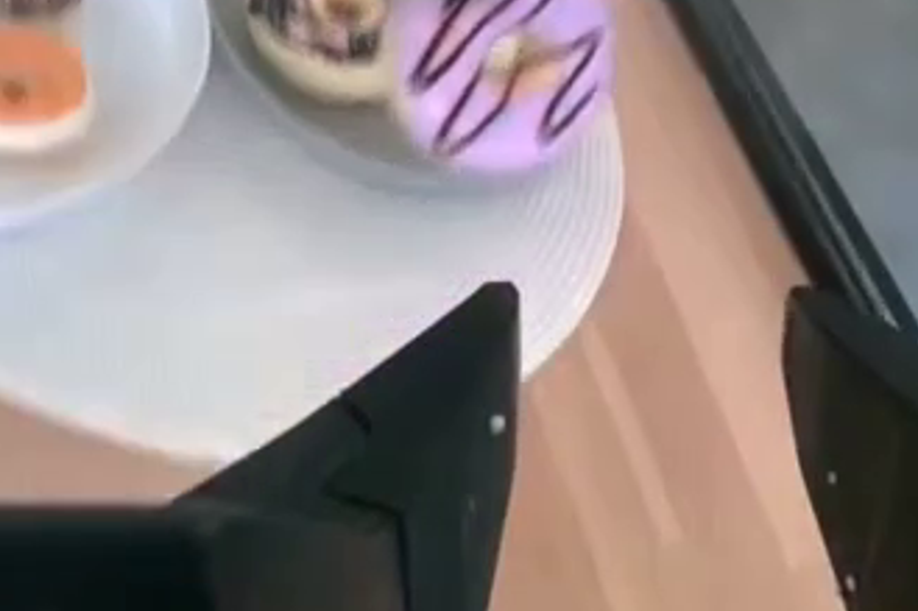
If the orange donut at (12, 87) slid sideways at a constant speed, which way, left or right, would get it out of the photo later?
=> right
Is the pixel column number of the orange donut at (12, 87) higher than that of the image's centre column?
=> no
